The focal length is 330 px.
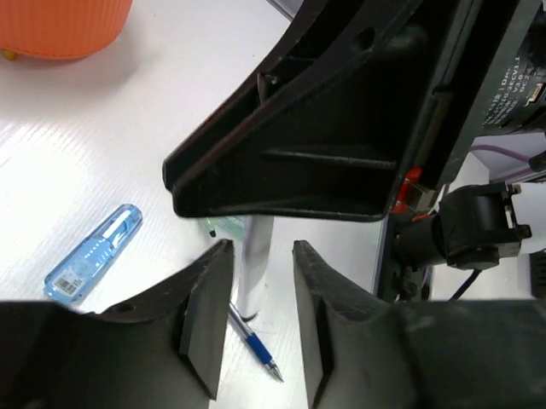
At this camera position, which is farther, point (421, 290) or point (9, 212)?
point (421, 290)

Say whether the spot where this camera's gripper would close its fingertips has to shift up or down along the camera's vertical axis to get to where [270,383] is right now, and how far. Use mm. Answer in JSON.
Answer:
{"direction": "down", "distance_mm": 142}

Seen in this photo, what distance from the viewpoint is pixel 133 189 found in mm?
284

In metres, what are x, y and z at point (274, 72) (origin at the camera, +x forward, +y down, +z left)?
(0.118, -0.049, 0.000)

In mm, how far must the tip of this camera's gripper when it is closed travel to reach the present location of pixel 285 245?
208

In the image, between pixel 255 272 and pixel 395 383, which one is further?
pixel 255 272

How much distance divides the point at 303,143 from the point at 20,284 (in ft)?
0.74

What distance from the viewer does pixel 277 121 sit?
10.5 cm

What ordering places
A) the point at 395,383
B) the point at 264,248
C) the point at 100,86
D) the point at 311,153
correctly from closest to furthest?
1. the point at 395,383
2. the point at 311,153
3. the point at 264,248
4. the point at 100,86

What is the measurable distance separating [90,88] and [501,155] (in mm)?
705

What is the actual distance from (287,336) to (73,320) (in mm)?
307

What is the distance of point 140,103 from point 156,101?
0.02 metres

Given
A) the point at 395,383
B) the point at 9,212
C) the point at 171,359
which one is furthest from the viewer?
the point at 9,212

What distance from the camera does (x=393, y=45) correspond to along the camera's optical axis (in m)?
0.10

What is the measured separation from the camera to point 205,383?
97mm

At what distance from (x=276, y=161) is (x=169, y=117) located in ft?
0.81

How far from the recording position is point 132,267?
0.872ft

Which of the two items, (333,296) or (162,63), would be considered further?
(162,63)

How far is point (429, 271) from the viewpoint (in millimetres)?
484

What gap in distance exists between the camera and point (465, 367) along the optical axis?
3.0 cm

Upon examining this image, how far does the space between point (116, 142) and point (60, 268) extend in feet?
0.38

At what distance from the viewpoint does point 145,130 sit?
0.31 meters

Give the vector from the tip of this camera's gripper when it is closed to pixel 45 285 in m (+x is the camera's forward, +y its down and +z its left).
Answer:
(0.073, 0.035, 0.149)

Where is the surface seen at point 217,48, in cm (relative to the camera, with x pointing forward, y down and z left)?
(38.4, -18.5, 6.7)

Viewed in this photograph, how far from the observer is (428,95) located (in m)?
0.10

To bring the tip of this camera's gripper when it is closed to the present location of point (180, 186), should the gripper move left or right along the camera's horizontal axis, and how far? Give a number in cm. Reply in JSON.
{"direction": "left", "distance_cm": 2.5}

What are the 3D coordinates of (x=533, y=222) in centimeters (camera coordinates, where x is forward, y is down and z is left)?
(31.1, 1.3, -24.3)
